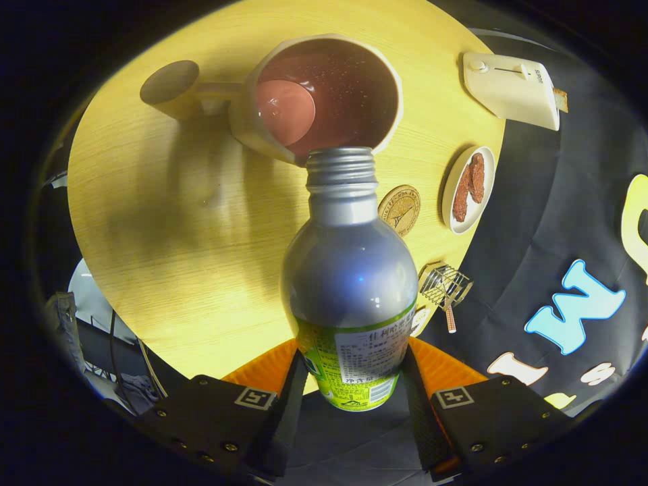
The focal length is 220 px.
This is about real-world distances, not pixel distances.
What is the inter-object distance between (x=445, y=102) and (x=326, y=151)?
0.32 meters

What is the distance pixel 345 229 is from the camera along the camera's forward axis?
79 millimetres

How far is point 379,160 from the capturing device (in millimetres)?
242

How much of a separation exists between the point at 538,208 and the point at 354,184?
0.67m

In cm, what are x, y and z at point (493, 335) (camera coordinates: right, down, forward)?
(59.5, 37.9, 54.8)

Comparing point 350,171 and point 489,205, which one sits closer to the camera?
point 350,171

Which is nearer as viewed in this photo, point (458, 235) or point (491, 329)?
point (458, 235)

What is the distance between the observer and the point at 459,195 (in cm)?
33.4

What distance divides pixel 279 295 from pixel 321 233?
8.11 inches

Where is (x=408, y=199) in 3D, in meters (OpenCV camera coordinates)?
(0.118, -0.073, 0.293)

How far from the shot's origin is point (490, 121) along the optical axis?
1.016 feet

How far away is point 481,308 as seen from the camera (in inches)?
23.34

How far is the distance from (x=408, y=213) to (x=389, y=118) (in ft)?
0.74

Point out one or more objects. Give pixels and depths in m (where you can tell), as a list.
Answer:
- bottle [349, 283]: 0.072 m
- small white plate [468, 189]: 0.359 m
- round wooden table [140, 223]
- cream cup [322, 95]: 0.145 m
- round cork coaster [400, 209]: 0.293 m

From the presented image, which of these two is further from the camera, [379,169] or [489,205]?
[489,205]

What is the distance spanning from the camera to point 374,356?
0.274 feet

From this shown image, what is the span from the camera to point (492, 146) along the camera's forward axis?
0.36 m

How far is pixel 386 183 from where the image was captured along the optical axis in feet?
0.86
